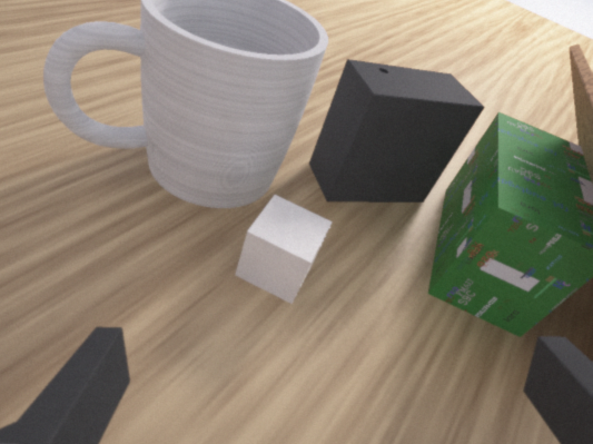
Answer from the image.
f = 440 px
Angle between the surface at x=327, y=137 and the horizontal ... 90 degrees
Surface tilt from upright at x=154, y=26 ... 1 degree
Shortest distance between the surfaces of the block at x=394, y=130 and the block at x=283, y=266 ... 4.8 cm
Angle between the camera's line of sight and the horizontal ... 41 degrees
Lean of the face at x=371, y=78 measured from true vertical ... 89 degrees
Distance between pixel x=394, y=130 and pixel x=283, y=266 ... 9.4 cm
